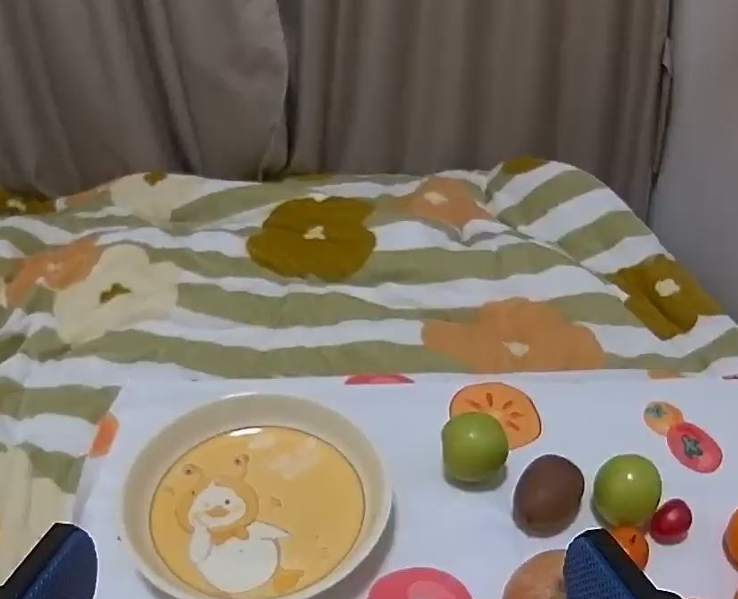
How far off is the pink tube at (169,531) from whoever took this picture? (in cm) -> Pink tube not visible.
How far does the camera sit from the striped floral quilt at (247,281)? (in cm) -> 99.1 cm.
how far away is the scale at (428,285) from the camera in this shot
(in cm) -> Not in the image.
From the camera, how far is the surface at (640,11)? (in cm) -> 121.0 cm.
